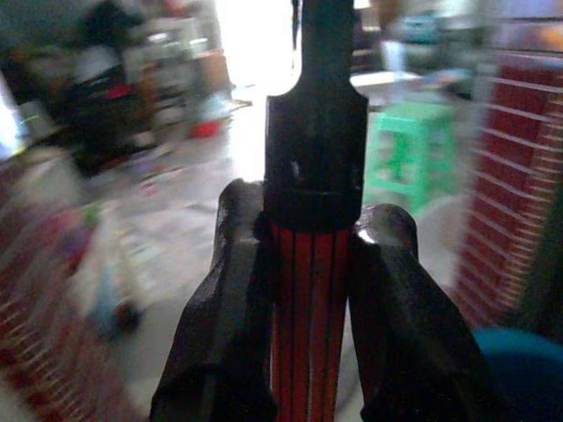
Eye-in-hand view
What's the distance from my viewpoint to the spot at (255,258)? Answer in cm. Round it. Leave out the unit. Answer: 7
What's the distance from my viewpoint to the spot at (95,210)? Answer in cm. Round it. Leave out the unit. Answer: 104
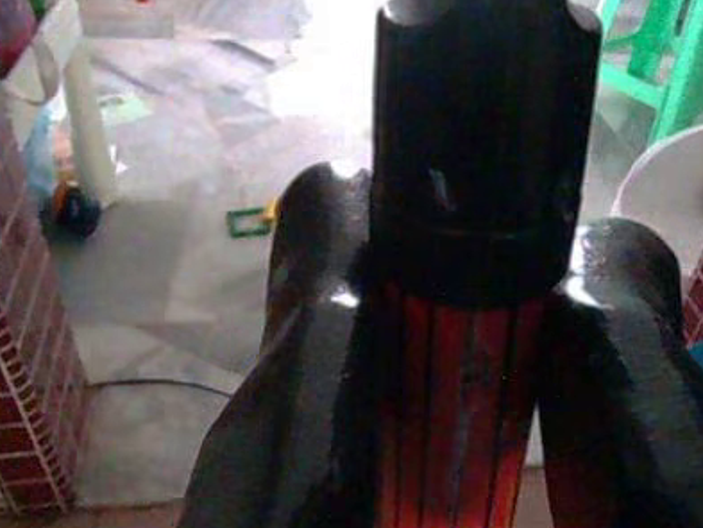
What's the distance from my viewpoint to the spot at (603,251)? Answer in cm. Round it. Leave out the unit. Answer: 9
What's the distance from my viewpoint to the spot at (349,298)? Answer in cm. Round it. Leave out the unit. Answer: 8
